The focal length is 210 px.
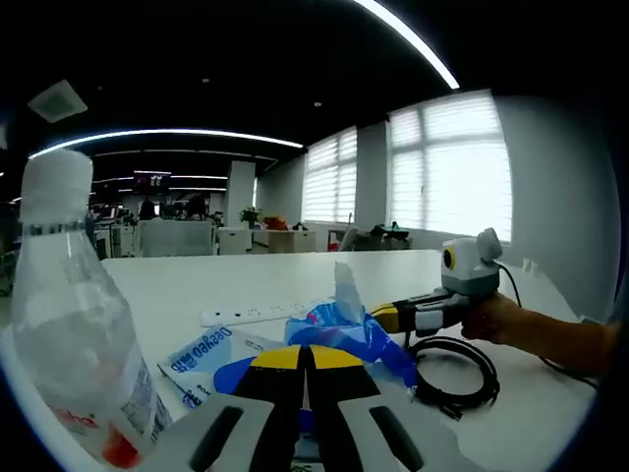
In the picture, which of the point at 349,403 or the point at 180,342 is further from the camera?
the point at 180,342

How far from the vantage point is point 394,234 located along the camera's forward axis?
2350 mm

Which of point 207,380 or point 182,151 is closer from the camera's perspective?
point 207,380

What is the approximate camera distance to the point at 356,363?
86 millimetres

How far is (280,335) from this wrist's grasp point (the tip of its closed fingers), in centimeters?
18.1

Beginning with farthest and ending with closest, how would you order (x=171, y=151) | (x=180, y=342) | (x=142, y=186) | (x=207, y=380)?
(x=171, y=151), (x=142, y=186), (x=180, y=342), (x=207, y=380)

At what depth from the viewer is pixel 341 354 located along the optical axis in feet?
0.317

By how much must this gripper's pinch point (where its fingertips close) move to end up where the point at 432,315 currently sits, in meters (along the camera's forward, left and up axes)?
(0.069, -0.135, -0.023)

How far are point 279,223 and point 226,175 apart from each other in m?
2.917

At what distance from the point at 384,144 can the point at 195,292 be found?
3.273 meters

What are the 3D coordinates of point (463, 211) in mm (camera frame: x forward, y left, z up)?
(1844, -1679, 406)

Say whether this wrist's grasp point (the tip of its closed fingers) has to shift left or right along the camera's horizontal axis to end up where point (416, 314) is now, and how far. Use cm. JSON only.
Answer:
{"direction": "right", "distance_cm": 11.8}

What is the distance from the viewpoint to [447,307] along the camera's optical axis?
0.192 meters

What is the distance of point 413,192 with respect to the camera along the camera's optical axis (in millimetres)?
2463

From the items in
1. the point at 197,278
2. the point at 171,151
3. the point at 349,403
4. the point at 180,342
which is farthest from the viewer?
the point at 171,151

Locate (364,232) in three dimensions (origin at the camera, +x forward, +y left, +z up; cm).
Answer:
(293.2, -74.8, 22.8)

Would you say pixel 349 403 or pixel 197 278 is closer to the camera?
pixel 349 403

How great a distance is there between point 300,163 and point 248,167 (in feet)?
4.955

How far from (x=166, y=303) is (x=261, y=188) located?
20.303 feet

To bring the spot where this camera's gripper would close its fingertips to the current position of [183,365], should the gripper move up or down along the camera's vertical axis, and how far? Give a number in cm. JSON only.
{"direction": "down", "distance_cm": 6.8}

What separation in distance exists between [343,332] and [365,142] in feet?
12.209

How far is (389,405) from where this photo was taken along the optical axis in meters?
0.052

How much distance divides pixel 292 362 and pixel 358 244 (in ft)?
9.498

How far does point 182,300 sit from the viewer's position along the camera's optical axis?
0.358 metres

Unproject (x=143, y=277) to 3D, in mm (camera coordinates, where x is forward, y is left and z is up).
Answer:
(449, 478, -83)

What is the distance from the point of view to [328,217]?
4.164m

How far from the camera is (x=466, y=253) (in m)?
0.199
